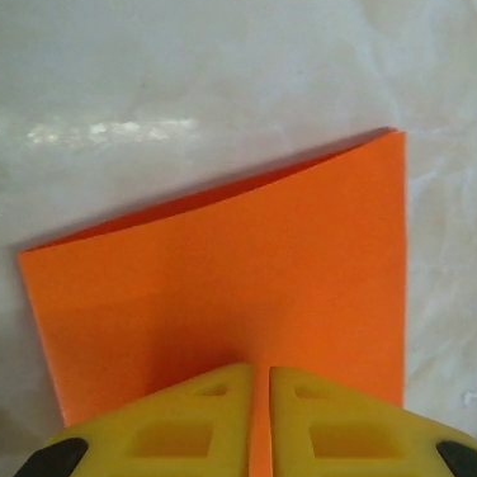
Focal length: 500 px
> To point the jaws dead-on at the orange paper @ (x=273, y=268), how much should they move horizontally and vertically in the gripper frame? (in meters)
Right 0.002 m and up 0.014 m
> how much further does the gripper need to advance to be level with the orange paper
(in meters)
Approximately 0.020 m
